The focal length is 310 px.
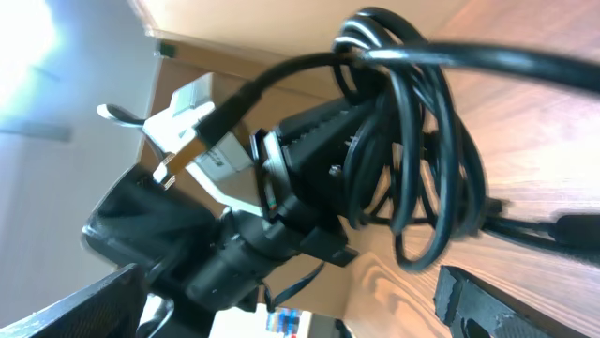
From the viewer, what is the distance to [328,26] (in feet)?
2.576

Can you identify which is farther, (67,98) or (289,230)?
(67,98)

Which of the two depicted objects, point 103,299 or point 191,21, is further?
point 191,21

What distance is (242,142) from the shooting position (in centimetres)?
15.7

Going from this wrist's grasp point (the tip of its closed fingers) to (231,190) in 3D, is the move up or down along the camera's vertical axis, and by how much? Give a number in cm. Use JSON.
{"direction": "up", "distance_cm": 2.3}

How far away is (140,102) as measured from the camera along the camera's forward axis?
234.6cm

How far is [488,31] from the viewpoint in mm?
513

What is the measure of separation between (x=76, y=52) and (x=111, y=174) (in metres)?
0.997

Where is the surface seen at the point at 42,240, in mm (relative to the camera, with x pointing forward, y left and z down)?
(2212, 1870, 530)

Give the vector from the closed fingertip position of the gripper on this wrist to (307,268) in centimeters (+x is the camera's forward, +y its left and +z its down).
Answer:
(84.1, -3.2, 27.4)

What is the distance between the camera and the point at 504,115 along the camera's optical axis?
1.427 ft

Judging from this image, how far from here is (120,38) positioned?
7.804 feet

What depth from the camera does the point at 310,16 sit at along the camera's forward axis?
0.757 m

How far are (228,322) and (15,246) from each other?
1.643 m

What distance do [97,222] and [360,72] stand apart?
0.612ft

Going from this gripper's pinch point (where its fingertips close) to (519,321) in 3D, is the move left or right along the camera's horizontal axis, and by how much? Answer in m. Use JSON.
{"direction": "right", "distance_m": 0.047}

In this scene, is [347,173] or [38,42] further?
[38,42]

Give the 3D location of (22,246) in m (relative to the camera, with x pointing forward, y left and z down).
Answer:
(2.192, 2.002, 0.566)

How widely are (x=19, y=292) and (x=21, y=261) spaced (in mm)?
217

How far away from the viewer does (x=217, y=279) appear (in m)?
0.210

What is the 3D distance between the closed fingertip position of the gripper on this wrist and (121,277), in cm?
4.9

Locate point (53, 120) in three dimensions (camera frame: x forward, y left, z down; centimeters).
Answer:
(228.4, 184.5, -36.5)

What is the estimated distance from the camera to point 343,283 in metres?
0.955

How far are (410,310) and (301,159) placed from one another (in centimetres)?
54.4

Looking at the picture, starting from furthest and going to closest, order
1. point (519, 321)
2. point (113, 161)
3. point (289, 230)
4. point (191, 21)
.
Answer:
point (113, 161), point (191, 21), point (289, 230), point (519, 321)

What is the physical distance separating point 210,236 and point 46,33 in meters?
3.016

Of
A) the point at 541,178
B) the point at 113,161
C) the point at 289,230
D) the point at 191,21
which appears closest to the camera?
the point at 289,230
